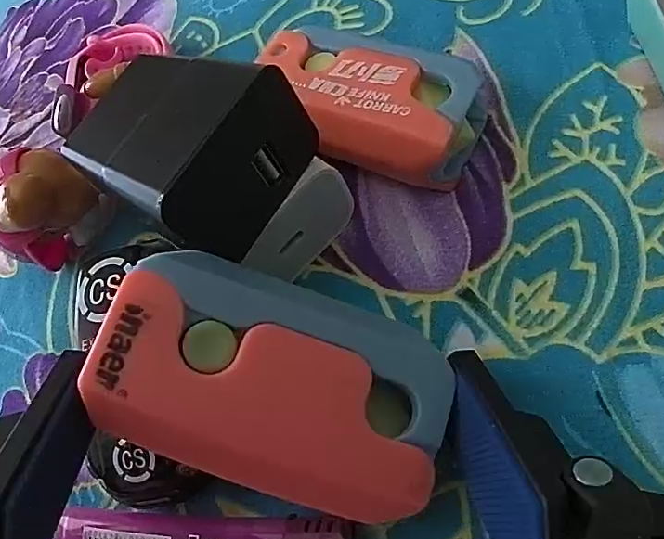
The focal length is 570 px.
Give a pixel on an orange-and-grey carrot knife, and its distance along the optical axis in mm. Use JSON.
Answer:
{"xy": [266, 390], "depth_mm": 101}

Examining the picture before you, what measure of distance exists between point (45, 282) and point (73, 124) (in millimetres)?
57

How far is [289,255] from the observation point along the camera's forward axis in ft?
0.48

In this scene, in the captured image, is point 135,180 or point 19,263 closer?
point 135,180

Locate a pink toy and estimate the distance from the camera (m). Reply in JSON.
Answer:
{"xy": [30, 209], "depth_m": 0.147}

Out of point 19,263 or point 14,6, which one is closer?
point 19,263

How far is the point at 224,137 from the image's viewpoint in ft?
0.37

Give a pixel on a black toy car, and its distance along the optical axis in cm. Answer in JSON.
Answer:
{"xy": [132, 464], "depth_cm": 12.3}

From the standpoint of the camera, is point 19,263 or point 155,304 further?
point 19,263

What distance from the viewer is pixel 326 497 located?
100 millimetres

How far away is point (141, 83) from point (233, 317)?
0.222ft

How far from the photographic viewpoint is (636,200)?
130 millimetres

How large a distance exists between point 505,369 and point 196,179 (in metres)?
0.08

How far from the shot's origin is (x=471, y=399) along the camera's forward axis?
0.337 feet

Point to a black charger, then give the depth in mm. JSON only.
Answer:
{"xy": [201, 144], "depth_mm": 110}

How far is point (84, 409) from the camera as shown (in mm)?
99

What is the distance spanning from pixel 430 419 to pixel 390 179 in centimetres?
7.7

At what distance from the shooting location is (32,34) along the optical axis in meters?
0.26

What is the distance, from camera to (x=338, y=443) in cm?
10.0

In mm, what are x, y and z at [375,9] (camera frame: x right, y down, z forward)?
(17, -91, 187)

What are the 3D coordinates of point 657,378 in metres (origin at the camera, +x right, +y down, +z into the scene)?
(0.073, 0.026, 0.111)
